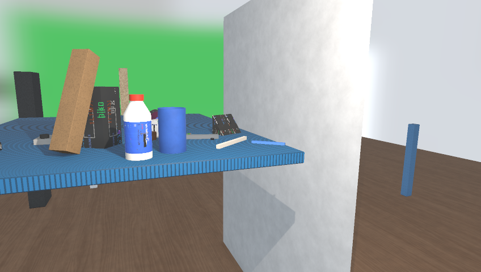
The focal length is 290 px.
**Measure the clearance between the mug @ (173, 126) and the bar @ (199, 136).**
10 centimeters

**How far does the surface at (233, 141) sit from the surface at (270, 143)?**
10 centimeters

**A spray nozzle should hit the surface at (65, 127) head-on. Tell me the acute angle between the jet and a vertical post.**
67 deg

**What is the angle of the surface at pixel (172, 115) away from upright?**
0 deg

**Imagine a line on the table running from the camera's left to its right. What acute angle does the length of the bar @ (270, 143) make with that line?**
17 deg

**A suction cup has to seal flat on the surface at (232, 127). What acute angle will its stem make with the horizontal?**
39 deg

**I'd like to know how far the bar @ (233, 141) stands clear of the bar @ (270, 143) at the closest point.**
3 centimeters

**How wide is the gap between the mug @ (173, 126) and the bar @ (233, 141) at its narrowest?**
8 centimeters

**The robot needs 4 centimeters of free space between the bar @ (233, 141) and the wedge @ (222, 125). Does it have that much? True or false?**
true

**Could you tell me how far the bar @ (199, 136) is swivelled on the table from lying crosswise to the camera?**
9 deg

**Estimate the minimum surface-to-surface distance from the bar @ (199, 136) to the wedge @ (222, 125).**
4 centimeters

